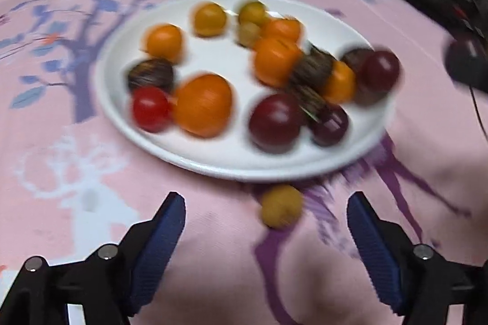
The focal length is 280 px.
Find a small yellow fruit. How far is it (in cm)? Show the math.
Pixel: (280, 205)
Edges: (260, 207), (303, 207)
Size in pixels = 303 − 260 = 43 px
Physical size ≈ 2.5 cm
Distance from the camera = focal length × physical size ÷ size in pixels = 280 × 2.5 ÷ 43 = 16.3 cm
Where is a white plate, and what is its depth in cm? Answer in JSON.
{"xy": [120, 100], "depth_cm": 18.4}
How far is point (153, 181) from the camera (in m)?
0.17
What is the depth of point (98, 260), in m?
0.06
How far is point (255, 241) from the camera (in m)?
0.15
